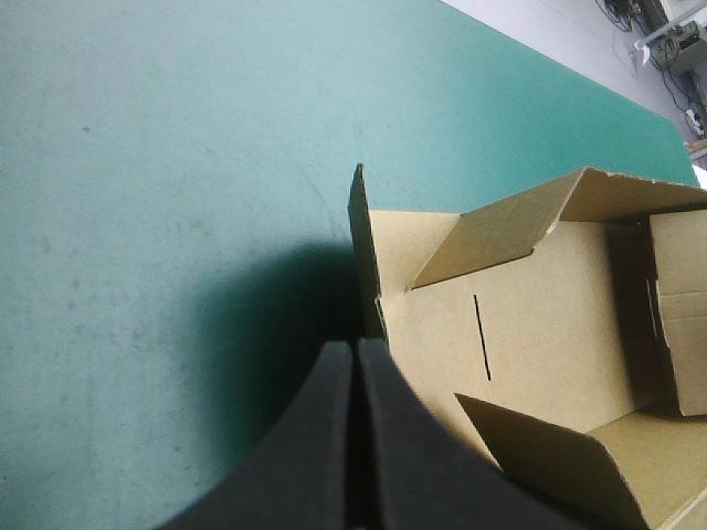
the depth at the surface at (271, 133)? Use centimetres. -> I'd estimate 33.7 centimetres.
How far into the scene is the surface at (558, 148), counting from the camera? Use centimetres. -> Somewhere near 58.2 centimetres.
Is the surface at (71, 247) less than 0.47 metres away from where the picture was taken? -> Yes.
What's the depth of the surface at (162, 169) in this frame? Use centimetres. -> 28.2 centimetres.
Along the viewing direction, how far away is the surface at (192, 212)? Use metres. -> Around 0.285 metres.
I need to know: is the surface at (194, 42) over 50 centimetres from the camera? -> No.
